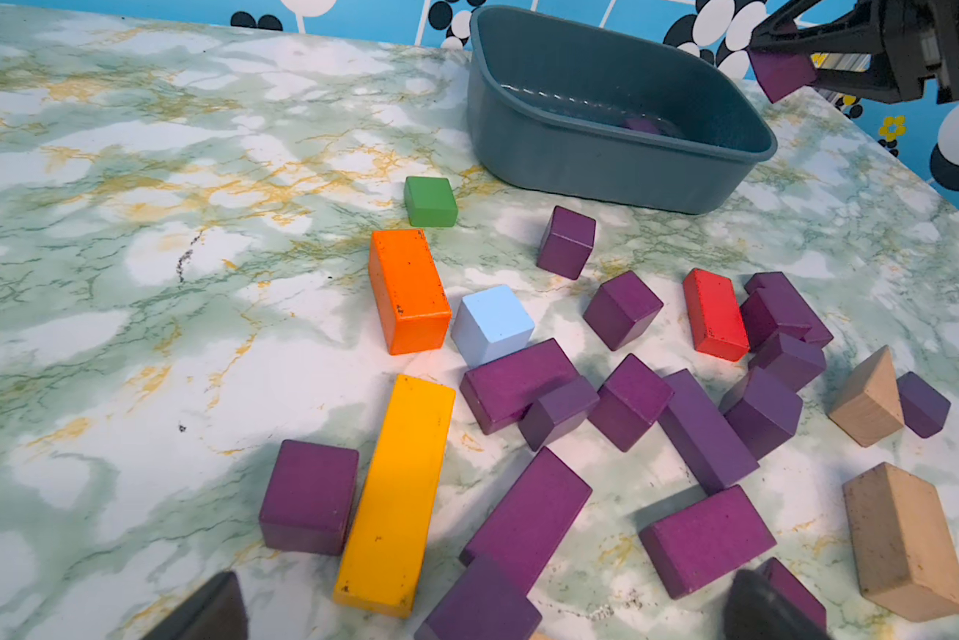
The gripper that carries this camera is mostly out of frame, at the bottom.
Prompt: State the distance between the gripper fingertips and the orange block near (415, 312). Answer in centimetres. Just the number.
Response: 15.9

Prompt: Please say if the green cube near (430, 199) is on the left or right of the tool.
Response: left

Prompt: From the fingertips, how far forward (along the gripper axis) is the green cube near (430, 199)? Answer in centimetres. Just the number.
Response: 25.8

